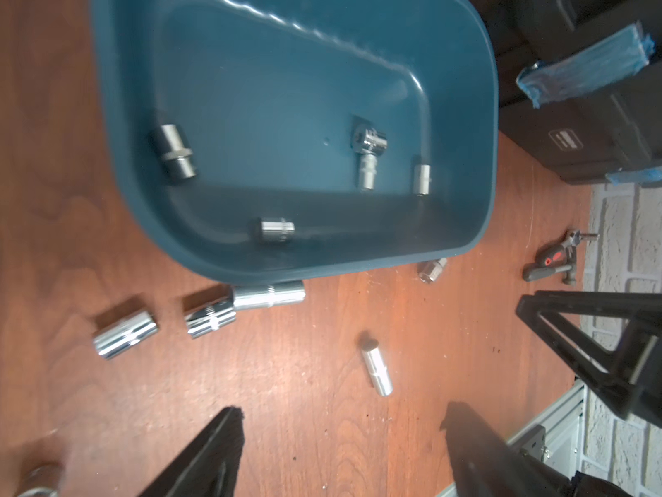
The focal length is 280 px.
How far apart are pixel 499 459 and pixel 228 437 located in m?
0.07

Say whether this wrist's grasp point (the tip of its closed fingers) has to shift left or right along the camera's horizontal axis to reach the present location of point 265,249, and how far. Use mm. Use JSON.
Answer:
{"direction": "left", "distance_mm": 47}

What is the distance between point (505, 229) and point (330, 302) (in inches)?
10.88

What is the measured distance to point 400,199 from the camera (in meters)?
0.25

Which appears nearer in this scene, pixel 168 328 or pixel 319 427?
pixel 168 328

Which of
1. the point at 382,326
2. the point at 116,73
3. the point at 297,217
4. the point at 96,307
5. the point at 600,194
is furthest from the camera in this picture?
the point at 600,194

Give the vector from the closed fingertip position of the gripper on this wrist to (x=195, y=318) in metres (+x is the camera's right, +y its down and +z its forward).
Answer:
(-0.083, -0.014, 0.070)

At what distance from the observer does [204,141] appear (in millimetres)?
171

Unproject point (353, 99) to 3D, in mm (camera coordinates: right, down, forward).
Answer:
(18, -111, 222)

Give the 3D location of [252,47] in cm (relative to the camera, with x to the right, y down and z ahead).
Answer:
(-4.9, -11.9, 18.2)

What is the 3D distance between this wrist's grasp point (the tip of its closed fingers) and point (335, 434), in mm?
176

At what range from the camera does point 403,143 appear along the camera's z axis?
9.89 inches

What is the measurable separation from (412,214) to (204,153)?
17.6cm

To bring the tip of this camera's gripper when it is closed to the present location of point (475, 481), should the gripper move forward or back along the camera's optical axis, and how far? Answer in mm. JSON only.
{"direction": "back", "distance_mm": 22}

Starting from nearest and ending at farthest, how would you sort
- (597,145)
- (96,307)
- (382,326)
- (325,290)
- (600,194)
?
(96,307)
(325,290)
(382,326)
(597,145)
(600,194)

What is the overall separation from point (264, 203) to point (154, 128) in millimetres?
68

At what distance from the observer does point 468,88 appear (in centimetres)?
22.4

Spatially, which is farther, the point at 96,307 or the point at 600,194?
the point at 600,194

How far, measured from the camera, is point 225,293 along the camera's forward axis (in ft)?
0.61

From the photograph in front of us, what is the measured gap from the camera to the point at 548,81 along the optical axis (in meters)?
0.21

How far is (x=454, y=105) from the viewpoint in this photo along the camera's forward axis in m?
0.24

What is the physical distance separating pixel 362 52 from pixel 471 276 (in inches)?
9.93

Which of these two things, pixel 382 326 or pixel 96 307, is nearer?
pixel 96 307

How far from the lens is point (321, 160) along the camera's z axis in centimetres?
21.1

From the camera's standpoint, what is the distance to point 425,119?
262 mm

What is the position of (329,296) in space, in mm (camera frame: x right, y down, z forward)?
(0, 37, 228)

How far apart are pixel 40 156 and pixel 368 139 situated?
18.5 cm
